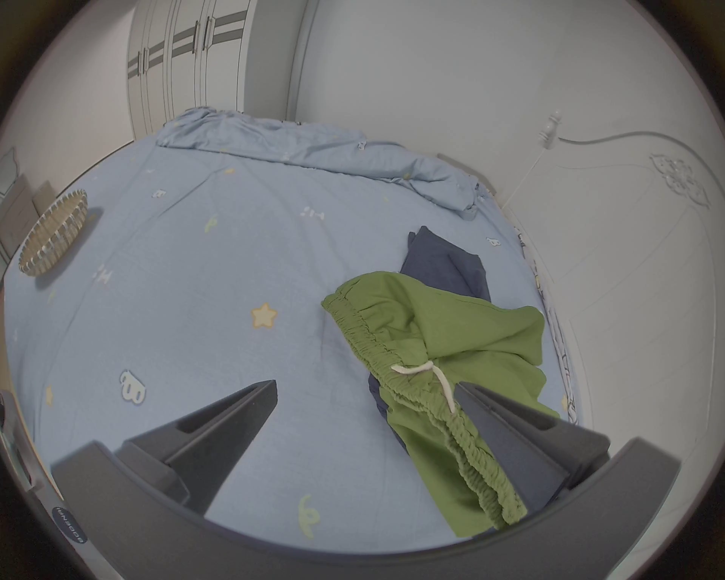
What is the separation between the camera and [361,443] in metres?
0.182

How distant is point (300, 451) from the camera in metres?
0.161

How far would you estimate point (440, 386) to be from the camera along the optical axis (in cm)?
17.0

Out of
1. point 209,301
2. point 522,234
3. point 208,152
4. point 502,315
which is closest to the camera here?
point 209,301

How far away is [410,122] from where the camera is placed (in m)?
1.074

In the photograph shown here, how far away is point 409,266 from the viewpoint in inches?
13.77

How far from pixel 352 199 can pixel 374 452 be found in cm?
48.4

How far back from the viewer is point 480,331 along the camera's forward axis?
0.233 meters

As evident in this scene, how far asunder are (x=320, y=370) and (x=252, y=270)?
176 millimetres

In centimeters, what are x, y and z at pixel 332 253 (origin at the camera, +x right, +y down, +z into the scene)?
(-5.0, -6.4, 33.1)

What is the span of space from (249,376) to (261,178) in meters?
0.464

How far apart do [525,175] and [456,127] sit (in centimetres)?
68.1

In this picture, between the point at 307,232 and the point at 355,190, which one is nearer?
the point at 307,232

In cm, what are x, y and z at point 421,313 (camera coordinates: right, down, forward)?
(6.9, 2.7, 22.3)

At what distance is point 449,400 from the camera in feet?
0.493

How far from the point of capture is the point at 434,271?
360 mm

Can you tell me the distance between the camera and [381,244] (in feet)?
1.244

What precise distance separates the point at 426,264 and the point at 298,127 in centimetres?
72.1

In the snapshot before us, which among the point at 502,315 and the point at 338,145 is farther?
the point at 338,145

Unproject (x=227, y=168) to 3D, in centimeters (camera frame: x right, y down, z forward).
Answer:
(-37.0, -33.6, 42.1)

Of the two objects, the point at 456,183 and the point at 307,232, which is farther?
the point at 456,183

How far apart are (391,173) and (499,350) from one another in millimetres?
568

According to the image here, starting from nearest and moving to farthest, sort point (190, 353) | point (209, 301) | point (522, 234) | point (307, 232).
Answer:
point (190, 353) < point (209, 301) < point (307, 232) < point (522, 234)
